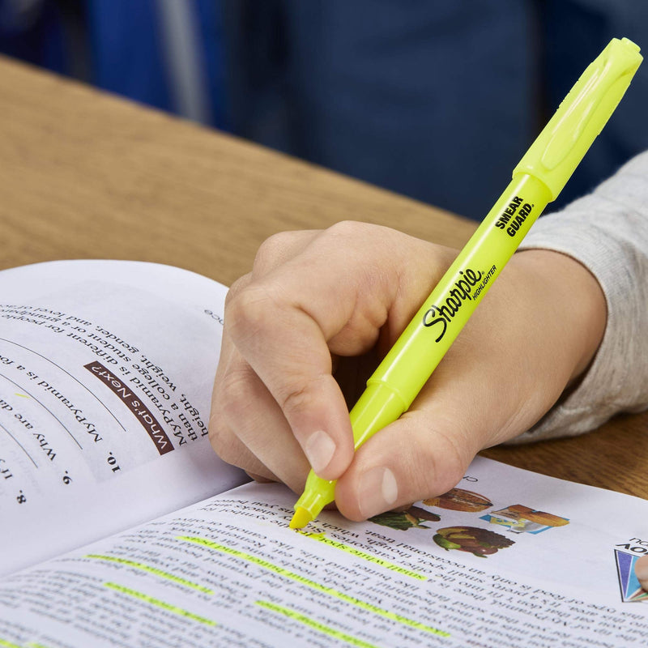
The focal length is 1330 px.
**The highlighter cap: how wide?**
1.2 centimetres

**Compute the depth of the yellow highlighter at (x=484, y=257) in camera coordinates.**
32.8 centimetres

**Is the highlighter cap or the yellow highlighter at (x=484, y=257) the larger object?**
the yellow highlighter

